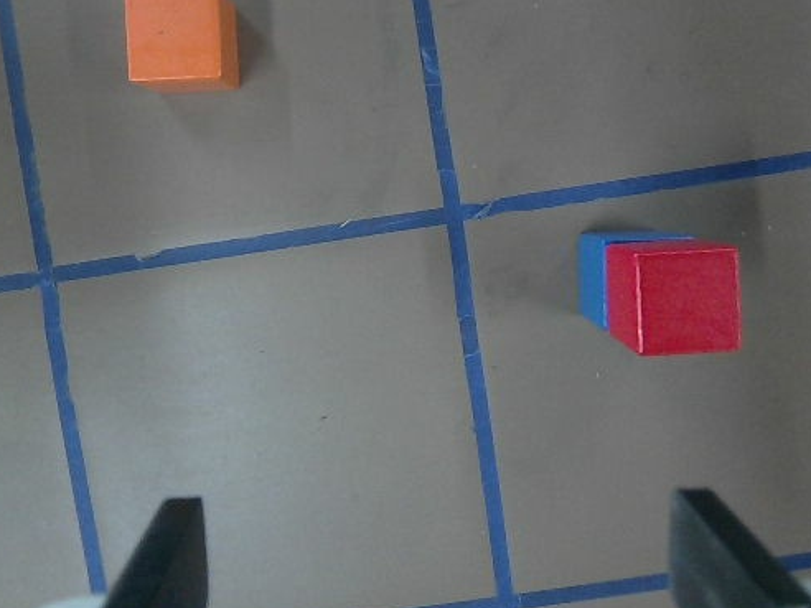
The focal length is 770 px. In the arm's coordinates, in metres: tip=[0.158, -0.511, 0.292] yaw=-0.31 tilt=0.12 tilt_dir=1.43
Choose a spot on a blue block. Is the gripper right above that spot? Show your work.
Blue block: at (594, 243)
Going straight down, the gripper lands at: (408, 334)
Offset right in the picture ≈ 0.103 m
Offset up in the picture ≈ 0.052 m
Picture right, in the arm's axes = (cos(yaw), sin(yaw)) = (cos(-0.31), sin(-0.31)) = (0.952, -0.305)
Picture up, in the arm's axes = (-sin(yaw), cos(yaw)) = (0.305, 0.952)
Move = offset right × picture right + offset up × picture up = 0.103 × (0.952, -0.305) + 0.052 × (0.305, 0.952) = (0.114, 0.018) m
Target = tip + move = (0.158, -0.511) + (0.114, 0.018) = (0.272, -0.493) m
Length of the move = √(0.114² + 0.018²) = 0.115 m
Lined up (within 0.02 m)? 0.115 ≥ 0.02, so no
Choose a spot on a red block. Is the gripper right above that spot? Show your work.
Red block: at (671, 290)
Going straight down, the gripper lands at: (408, 334)
Offset right in the picture ≈ 0.121 m
Offset up in the picture ≈ 0.030 m
Picture right, in the arm's axes = (cos(yaw), sin(yaw)) = (cos(-0.31), sin(-0.31)) = (0.952, -0.305)
Picture up, in the arm's axes = (-sin(yaw), cos(yaw)) = (0.305, 0.952)
Move = offset right × picture right + offset up × picture up = 0.121 × (0.952, -0.305) + 0.030 × (0.305, 0.952) = (0.124, -0.008) m
Target = tip + move = (0.158, -0.511) + (0.124, -0.008) = (0.282, -0.519) m
Length of the move = √(0.124² + (-0.008)²) = 0.124 m
Lined up (within 0.02 m)? 0.124 ≥ 0.02, so no
